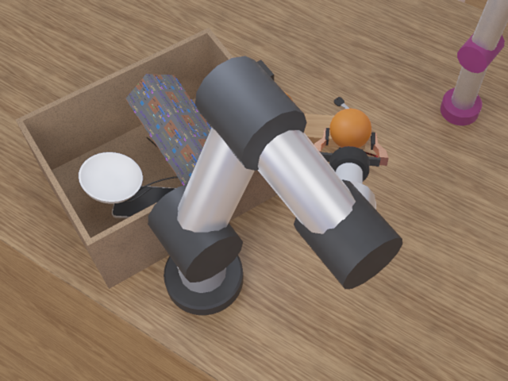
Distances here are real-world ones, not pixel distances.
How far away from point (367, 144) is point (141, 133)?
1.501 ft

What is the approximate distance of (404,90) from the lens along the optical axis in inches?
59.24

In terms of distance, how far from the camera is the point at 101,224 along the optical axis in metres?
1.355

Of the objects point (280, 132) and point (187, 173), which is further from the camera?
point (187, 173)

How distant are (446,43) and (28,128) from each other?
896 mm

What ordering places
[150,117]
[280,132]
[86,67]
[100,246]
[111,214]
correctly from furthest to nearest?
1. [86,67]
2. [111,214]
3. [150,117]
4. [100,246]
5. [280,132]

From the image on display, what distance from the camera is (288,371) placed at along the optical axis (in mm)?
1201

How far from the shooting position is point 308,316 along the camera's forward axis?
125.1 centimetres

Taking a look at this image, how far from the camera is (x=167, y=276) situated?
4.133ft

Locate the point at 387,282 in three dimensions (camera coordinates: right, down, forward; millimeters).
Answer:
(238, 163, 1280)

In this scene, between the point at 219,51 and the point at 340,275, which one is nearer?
the point at 340,275

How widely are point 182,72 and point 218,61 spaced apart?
0.079 metres

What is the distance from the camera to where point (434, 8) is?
162.6cm

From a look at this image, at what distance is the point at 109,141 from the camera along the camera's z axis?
4.772 ft

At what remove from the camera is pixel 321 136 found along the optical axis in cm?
141.3

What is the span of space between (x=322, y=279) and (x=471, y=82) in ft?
1.543

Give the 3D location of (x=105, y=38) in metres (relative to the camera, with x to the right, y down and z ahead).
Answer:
(-0.331, -0.340, 1.606)

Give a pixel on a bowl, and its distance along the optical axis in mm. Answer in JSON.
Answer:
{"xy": [110, 177], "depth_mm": 1330}
